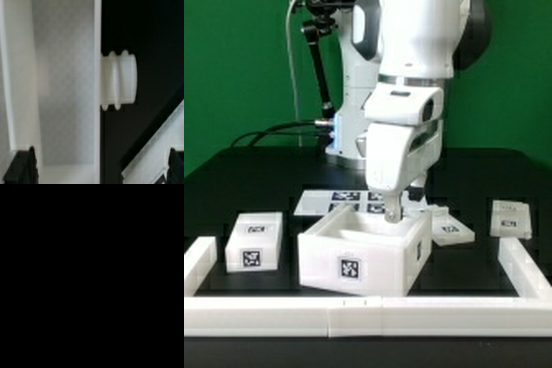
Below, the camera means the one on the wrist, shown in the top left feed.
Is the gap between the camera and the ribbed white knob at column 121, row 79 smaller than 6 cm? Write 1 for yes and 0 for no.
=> 0
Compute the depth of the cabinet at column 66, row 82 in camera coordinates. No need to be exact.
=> The cabinet at column 66, row 82 has a depth from the camera of 13 cm.
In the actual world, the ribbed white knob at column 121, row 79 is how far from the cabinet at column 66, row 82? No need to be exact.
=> A string stretched from the ribbed white knob at column 121, row 79 to the cabinet at column 66, row 82 would measure 6 cm.
